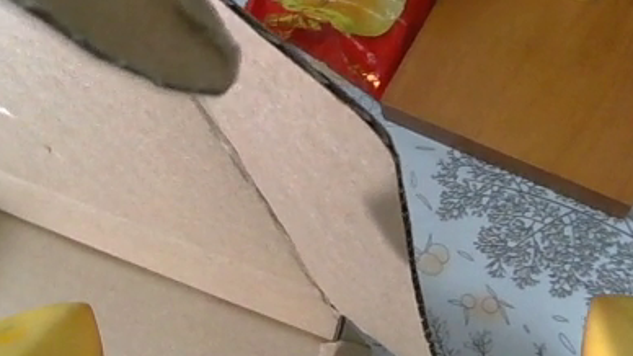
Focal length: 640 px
(1) Will the fingertips stop short of the red snack packet at pixel x=356, y=22 if the gripper is pushed forward 0.1 m? Yes or no?
Solution: Yes
(2) If the gripper stays put, must the red snack packet at pixel x=356, y=22 move to the right to align with it? Yes or no?
Solution: No
